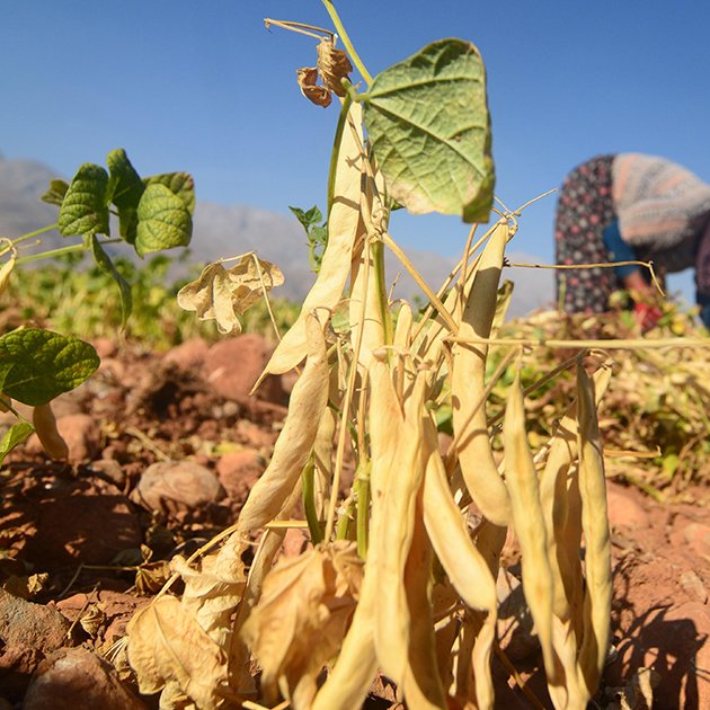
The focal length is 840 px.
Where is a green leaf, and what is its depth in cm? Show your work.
Location: (435, 132)
Edge pixels: (423, 50), (447, 214)
Apparent size = sqrt((447 - 423)^2 + (214 - 50)^2) = 166 px
True size ≈ 5.5 cm
Distance from the camera = focal length * true size / apparent size = 840 * 5.5 / 166 = 27.8 cm
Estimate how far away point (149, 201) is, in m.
0.464
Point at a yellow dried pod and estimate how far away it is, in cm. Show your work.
Location: (593, 537)
Edge pixels: (580, 367), (597, 684)
Apparent size = sqrt((597 - 580)^2 + (684 - 367)^2) = 317 px
True size ≈ 12.2 cm
Distance from the camera = focal length * true size / apparent size = 840 * 12.2 / 317 = 32.3 cm
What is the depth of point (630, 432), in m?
1.001
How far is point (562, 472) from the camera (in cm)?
33.9
